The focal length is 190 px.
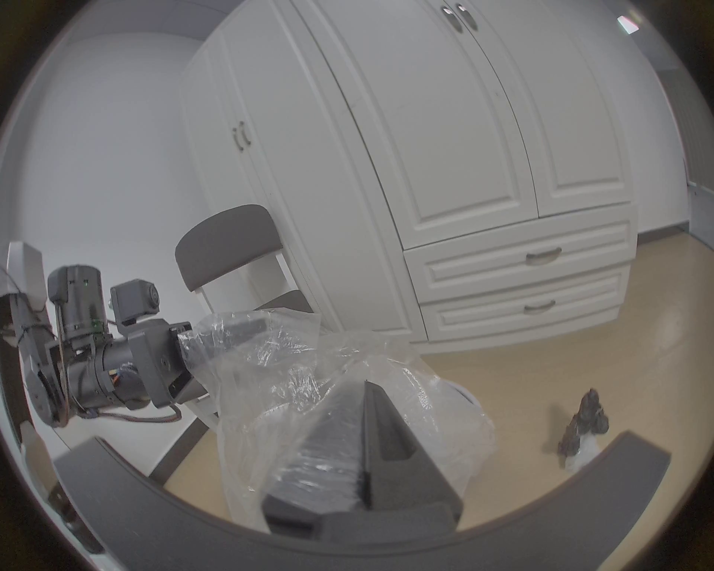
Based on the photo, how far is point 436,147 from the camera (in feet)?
1.30

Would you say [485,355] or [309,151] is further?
[485,355]

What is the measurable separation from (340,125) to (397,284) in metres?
0.51

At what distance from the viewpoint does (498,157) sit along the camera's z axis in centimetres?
35.4

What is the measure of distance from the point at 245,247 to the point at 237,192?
0.27 meters

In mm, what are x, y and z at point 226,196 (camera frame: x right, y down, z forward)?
(-564, -388, 690)

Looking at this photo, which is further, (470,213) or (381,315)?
(381,315)

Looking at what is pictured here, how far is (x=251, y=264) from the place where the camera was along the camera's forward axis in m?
0.82

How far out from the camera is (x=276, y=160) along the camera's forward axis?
0.55m

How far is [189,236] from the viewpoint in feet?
1.77

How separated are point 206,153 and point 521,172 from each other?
1.16 meters

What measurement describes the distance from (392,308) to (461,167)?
0.48 m

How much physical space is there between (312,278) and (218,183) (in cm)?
61.1

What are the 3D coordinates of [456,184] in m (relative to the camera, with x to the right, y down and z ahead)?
(0.253, -0.259, 0.425)

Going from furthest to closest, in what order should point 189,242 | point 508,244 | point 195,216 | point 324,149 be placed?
point 195,216, point 189,242, point 324,149, point 508,244

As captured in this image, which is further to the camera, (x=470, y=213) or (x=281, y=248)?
(x=281, y=248)

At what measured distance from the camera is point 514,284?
46.4 cm

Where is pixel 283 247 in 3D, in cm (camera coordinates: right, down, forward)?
(-28.3, -14.8, 70.8)

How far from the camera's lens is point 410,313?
2.150 feet

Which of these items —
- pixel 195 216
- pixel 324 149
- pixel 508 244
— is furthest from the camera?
pixel 195 216

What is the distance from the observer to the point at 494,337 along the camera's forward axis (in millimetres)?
590

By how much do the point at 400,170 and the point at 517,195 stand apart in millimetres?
314

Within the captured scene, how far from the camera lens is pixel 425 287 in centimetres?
57.6
